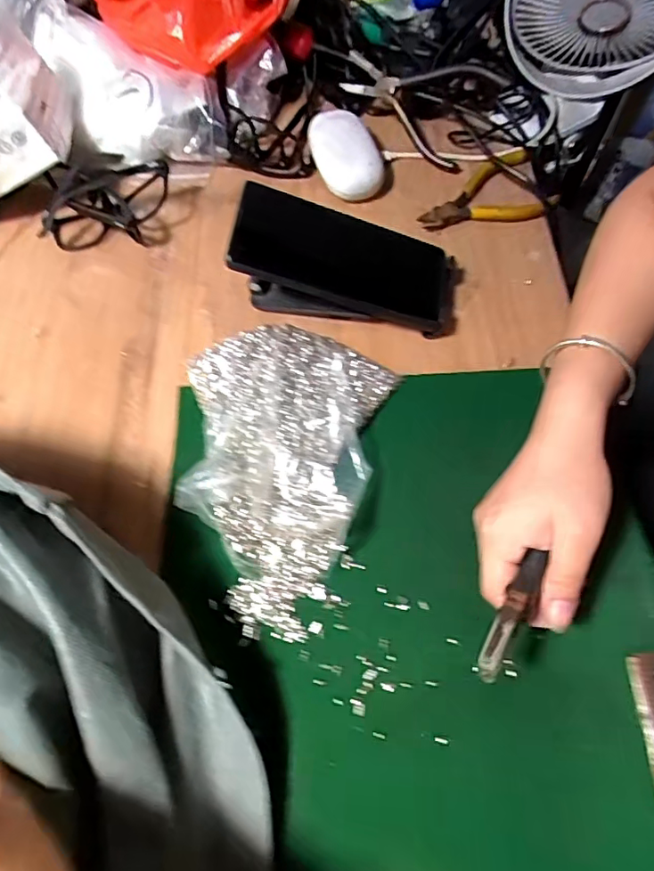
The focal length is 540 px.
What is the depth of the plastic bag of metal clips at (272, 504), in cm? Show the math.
Edge pixels: (334, 340), (247, 632)
Real span across the view ≈ 20.5 cm
Span in pixels = √((334 - 247)² + (632 - 340)²) = 305 px
Depth = focal length · real span / span in pixels = 540 · 20.5 / 305 = 36.3 cm
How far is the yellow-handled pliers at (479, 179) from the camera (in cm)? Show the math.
Edge pixels: (417, 220), (546, 208)
Real span across the view ≈ 11.3 cm
Span in pixels = √((546 - 417)² + (220 - 208)²) = 130 px
Depth = focal length · real span / span in pixels = 540 · 11.3 / 130 = 46.9 cm
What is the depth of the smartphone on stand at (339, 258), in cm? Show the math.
Edge pixels: (233, 223), (452, 300)
Real span across the view ≈ 18.0 cm
Span in pixels = √((452 - 233)² + (300 - 223)²) = 232 px
Depth = focal length · real span / span in pixels = 540 · 18.0 / 232 = 41.9 cm
